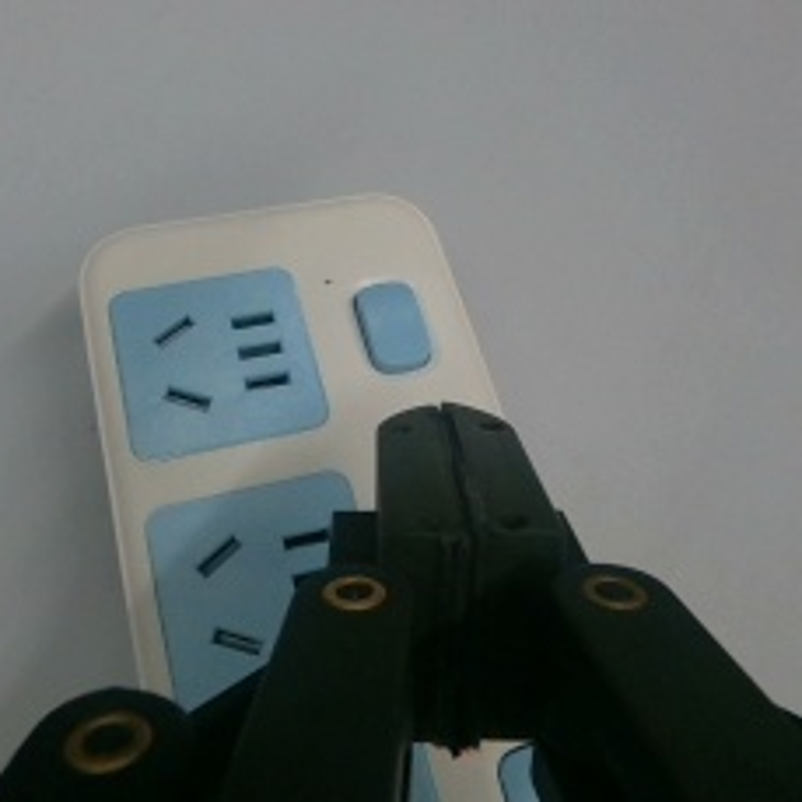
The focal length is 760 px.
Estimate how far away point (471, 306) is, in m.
0.18
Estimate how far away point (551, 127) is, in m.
0.21
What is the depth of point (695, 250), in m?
0.20
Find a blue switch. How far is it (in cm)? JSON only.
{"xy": [390, 327], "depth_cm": 14.1}
